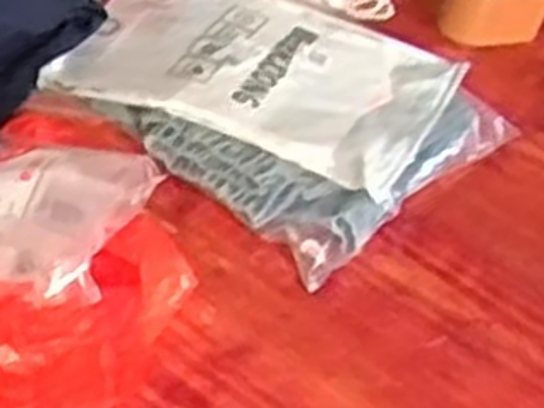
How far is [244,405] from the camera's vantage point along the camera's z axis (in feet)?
2.882

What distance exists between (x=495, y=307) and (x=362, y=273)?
0.103m

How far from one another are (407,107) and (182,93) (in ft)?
0.656

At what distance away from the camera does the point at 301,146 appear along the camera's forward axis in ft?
3.235

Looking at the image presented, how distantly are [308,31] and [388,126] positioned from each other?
0.394 feet

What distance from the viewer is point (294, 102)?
102.3cm

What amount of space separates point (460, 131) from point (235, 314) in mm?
276

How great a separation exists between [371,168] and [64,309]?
276 millimetres

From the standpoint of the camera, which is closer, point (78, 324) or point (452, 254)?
point (78, 324)

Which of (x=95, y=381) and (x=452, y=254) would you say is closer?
(x=95, y=381)

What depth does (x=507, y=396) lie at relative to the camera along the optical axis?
0.929 metres

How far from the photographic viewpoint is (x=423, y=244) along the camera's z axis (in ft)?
3.340

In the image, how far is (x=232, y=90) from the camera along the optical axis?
100.6 centimetres

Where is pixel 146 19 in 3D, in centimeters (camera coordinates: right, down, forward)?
(-10.8, -15.9, 107.2)

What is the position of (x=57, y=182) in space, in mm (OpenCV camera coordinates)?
(-160, -16, 930)

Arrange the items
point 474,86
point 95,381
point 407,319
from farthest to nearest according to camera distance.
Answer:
1. point 474,86
2. point 407,319
3. point 95,381

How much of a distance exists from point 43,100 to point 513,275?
1.309 feet

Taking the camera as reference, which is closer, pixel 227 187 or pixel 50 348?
pixel 50 348

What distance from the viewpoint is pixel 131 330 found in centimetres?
83.2

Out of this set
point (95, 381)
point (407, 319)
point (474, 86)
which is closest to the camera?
point (95, 381)

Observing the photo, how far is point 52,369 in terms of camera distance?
2.680 feet

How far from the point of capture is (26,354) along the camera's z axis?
0.820m

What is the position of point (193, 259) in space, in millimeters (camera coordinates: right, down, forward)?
(-59, 42, 943)
